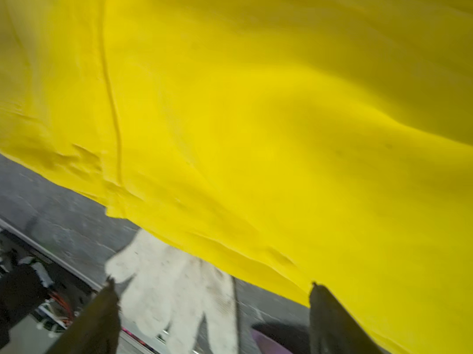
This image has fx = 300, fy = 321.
Which way across the photo must the white knit glove at (178,289) be dragged so that it reaches the cloth at (374,137)? Choose right or left.
a. right
b. left
a
Taking the white knit glove at (178,289) as the reference, is the cloth at (374,137) closer or farther from the camera's point of view?
a. closer
b. farther
a
Should the cloth at (374,137) go down or up in the frame in order to reach the white knit glove at (178,289)?
a. up
b. down
b
